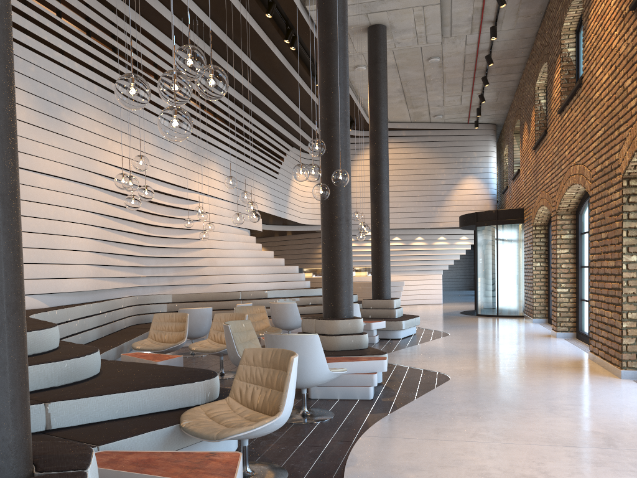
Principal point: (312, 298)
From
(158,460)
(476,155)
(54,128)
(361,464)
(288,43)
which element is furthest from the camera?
(476,155)

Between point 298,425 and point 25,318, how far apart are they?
324 centimetres

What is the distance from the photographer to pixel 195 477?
7.95ft

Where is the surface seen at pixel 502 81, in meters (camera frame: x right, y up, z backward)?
(4.98, 5.67, -14.36)

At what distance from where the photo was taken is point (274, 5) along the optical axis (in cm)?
950

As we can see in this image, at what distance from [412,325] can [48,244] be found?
256 inches

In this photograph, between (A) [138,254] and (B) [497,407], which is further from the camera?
(A) [138,254]

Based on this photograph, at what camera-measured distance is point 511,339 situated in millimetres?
9704

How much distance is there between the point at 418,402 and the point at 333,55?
160 inches

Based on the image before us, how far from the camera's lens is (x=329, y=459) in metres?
3.70

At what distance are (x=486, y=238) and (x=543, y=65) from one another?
4635mm

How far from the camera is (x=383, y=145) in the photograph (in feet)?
35.0

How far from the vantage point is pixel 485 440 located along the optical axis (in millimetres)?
4018

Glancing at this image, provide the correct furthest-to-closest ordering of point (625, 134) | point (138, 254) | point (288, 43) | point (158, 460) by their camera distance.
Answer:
point (288, 43) → point (138, 254) → point (625, 134) → point (158, 460)

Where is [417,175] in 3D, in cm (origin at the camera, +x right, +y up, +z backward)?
(357, 416, -1853)

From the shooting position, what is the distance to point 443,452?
3774 millimetres

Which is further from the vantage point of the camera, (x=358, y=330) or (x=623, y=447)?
(x=358, y=330)

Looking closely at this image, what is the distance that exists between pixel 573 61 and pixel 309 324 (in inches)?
261

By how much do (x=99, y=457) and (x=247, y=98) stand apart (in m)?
11.6

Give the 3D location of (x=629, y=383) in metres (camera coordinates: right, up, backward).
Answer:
(3.38, -0.91, -5.84)

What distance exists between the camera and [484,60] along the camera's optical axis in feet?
42.2

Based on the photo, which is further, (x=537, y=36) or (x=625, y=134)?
(x=537, y=36)

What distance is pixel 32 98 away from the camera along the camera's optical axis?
6.41 metres
